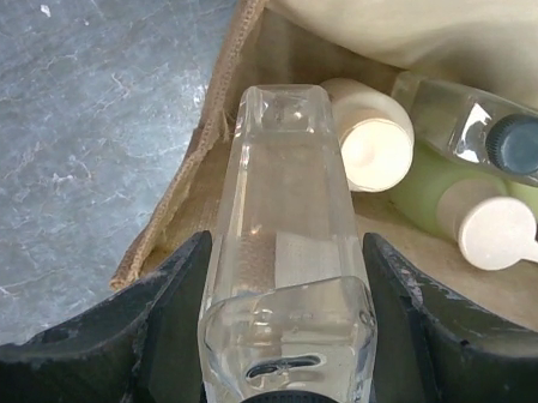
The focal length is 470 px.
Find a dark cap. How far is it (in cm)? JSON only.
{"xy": [519, 143], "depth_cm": 26.3}
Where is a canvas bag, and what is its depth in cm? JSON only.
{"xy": [495, 2], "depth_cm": 25.1}
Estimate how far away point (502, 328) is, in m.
0.077
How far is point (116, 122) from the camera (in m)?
0.428
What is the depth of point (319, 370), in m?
0.110
